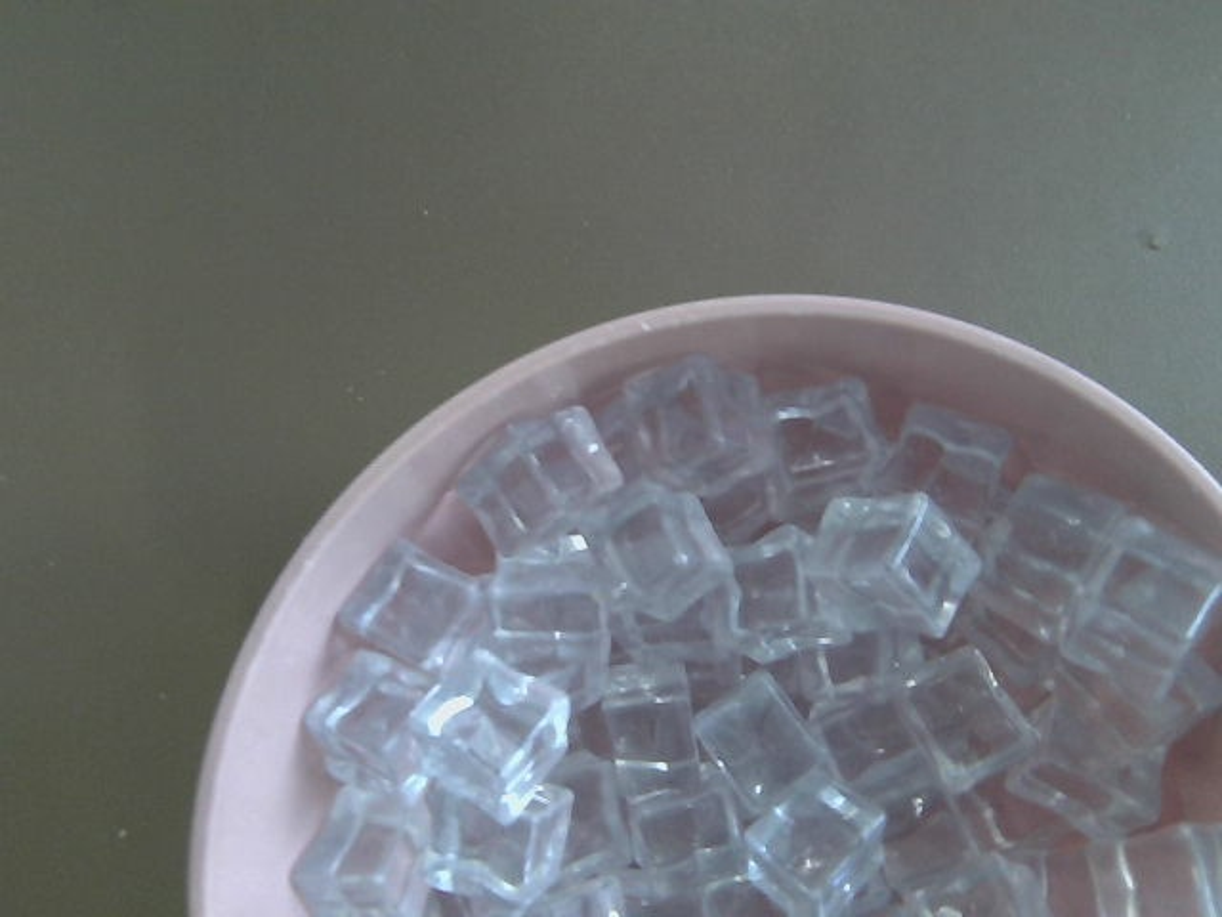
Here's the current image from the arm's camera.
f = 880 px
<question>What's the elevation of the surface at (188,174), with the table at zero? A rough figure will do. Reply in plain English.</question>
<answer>Measured up from the table, the surface at (188,174) is at 0mm.</answer>
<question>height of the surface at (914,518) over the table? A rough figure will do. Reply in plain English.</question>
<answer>Measured up from the table, the surface at (914,518) is at 72mm.</answer>
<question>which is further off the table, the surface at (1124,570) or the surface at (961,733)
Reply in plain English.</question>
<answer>Of the surface at (1124,570) and the surface at (961,733), the surface at (1124,570) is higher.</answer>
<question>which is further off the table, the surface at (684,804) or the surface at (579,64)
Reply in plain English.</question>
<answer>Of the surface at (684,804) and the surface at (579,64), the surface at (684,804) is higher.</answer>
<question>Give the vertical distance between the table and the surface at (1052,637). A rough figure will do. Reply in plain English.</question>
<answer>Relative to the table, the height of the surface at (1052,637) is 69mm.</answer>
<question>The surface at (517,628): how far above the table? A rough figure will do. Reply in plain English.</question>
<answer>Measured up from the table, the surface at (517,628) is at 61mm.</answer>
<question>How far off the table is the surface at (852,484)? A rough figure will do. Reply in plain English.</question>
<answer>The surface at (852,484) is 64mm above the table.</answer>
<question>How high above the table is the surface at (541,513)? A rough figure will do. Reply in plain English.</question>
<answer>The surface at (541,513) is 66mm above the table.</answer>
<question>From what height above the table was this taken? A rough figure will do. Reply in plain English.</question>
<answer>The camera is 247mm above the table.</answer>
